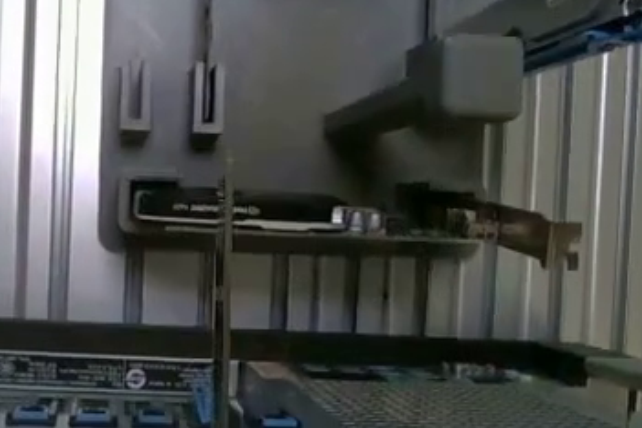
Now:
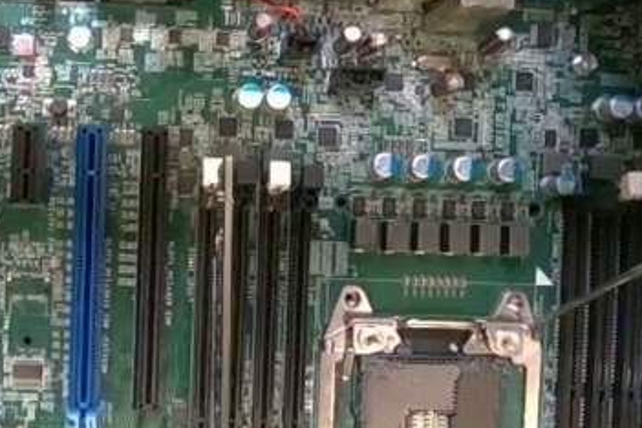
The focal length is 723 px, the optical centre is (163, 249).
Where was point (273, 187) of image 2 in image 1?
out of view
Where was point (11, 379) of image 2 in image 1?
out of view
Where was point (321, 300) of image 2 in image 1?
out of view
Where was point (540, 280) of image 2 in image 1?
out of view
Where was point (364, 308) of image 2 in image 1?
out of view
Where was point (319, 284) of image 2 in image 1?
out of view
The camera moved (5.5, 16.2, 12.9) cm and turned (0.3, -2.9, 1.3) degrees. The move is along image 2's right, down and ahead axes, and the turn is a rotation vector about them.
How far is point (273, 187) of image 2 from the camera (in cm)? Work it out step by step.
Match in image 1: out of view, so can't triangulate
Depth ~ 22.4 cm
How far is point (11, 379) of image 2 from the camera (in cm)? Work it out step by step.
Match in image 1: out of view, so can't triangulate
Depth ~ 23.9 cm
